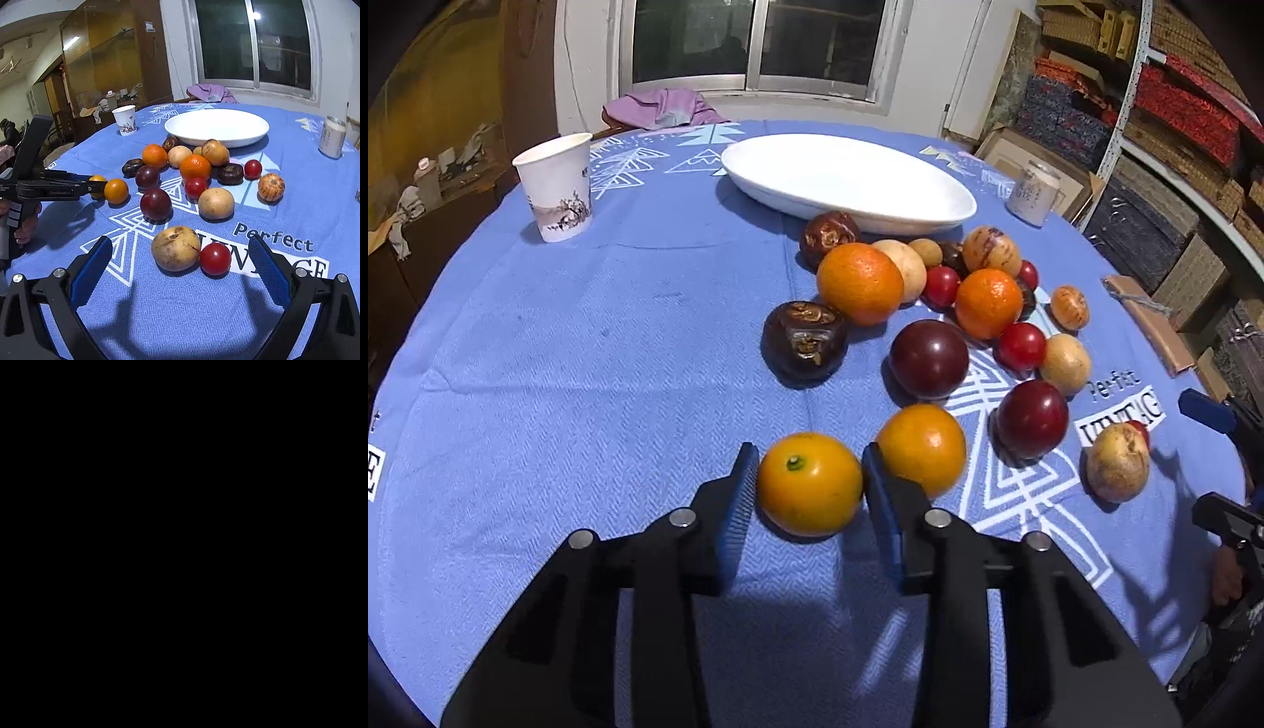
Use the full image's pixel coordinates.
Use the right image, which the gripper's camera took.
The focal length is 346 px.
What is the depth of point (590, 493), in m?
0.111
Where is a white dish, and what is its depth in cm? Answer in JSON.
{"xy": [850, 179], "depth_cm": 33.9}
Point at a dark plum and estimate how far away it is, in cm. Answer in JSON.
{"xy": [930, 358], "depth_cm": 14.9}
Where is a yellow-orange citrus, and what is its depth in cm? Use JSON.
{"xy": [809, 485], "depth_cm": 10.0}
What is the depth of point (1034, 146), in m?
1.003
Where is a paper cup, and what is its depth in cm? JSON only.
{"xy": [556, 188], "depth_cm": 18.8}
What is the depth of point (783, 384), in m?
0.164
